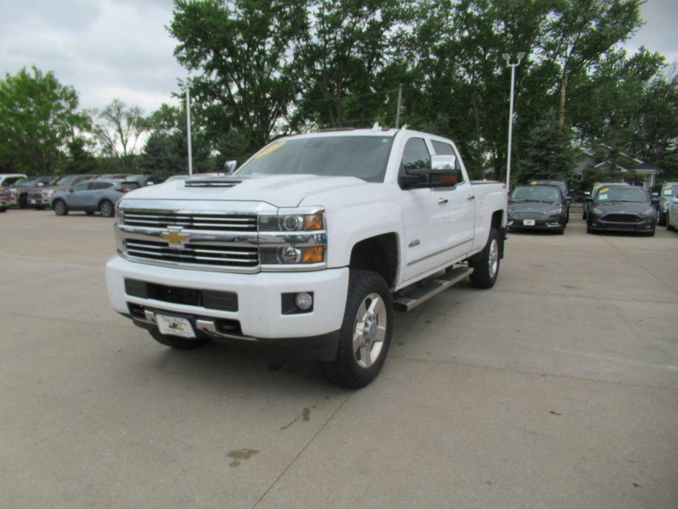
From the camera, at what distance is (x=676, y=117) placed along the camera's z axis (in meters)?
55.2

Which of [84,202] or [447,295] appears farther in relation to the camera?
[84,202]

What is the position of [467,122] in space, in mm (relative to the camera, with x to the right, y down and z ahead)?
(9967, -10185, 39812)

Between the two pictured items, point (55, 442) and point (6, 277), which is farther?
point (6, 277)

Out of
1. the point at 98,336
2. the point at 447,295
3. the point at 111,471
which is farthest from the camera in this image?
the point at 447,295

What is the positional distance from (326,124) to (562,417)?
40.5 metres

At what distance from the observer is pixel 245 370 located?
13.9ft

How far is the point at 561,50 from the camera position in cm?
3628

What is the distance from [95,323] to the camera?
5.59m

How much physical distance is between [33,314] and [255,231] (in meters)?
4.08

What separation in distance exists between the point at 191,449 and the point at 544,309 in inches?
184

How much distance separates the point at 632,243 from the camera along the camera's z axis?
13.2m

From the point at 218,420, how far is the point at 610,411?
264 cm

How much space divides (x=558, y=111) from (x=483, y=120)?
6.01m

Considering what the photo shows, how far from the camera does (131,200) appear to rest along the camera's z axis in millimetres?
3863

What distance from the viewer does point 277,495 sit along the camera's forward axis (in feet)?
8.48

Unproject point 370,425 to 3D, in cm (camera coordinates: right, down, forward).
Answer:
(20, 109, 330)

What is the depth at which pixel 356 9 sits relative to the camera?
37.9 meters

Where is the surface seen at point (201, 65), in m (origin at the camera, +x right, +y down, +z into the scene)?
(-10.87, -14.92, 40.59)

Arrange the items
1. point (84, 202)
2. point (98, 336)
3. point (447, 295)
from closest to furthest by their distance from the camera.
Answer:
point (98, 336) < point (447, 295) < point (84, 202)

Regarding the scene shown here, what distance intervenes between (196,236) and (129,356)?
1.78 meters

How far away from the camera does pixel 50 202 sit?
2456 centimetres

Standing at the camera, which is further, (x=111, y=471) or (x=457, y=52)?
(x=457, y=52)
